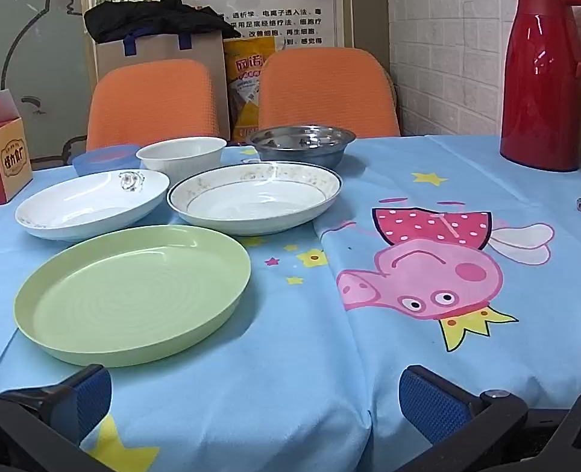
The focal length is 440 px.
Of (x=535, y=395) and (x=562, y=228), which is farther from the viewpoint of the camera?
(x=562, y=228)

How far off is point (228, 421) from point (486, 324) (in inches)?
7.00

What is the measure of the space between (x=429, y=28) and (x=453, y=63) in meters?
0.186

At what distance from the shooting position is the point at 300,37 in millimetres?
1514

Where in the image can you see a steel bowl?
[299,144]

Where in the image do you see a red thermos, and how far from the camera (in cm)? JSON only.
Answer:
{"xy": [545, 72], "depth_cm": 54.4}

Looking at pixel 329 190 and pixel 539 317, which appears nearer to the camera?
pixel 539 317

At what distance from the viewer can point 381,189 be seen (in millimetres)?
513

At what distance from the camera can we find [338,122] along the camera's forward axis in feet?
3.811

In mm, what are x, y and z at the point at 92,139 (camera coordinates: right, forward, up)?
(-522, 1099, 262)

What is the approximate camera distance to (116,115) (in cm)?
110.1

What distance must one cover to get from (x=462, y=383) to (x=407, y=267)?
0.441 ft

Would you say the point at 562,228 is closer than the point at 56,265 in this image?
No

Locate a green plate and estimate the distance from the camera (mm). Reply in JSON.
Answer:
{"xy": [132, 293], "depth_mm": 326}

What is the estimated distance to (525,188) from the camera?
0.510 metres

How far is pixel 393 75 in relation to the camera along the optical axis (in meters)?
1.543

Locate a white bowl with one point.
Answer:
[182, 155]

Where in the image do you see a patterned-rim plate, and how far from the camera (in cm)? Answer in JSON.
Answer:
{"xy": [254, 197], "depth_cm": 49.5}

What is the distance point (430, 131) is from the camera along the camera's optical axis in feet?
4.183

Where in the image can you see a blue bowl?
(103, 158)

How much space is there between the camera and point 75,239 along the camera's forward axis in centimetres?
40.4

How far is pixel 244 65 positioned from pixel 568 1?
1131 millimetres

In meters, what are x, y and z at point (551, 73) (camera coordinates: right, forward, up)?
(0.377, 0.539, 0.235)
